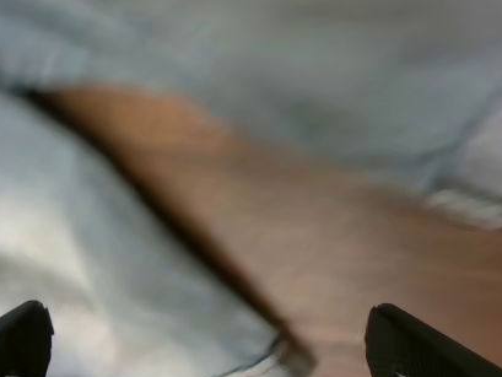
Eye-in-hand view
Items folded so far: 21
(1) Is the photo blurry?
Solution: Yes, it's very blurry.
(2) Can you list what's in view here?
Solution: Blurry pale blue-grey fabric, a brown surface and two black gripper fingertips.
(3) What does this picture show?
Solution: It is a very blurry close-up of pale blue-grey cloth-like material over a brown surface, with dark gripper tips poking in at the bottom.
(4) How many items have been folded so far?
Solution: So far, 21 items have been folded.
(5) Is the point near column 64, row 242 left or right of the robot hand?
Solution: left
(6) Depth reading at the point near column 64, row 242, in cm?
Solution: 25.4cm
